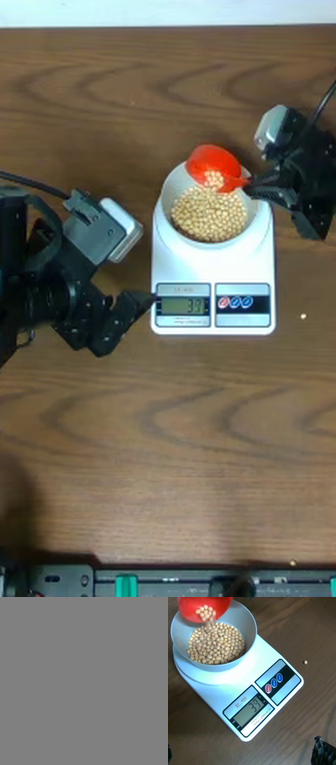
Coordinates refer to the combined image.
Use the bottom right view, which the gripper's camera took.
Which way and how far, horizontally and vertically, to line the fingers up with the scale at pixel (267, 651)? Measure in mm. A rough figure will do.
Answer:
right by 45 mm; up by 2 mm
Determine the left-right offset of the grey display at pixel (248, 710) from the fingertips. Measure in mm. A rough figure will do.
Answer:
right by 9 mm
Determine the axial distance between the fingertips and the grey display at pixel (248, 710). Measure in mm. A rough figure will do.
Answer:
157 mm
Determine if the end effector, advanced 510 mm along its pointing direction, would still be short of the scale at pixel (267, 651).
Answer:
nope
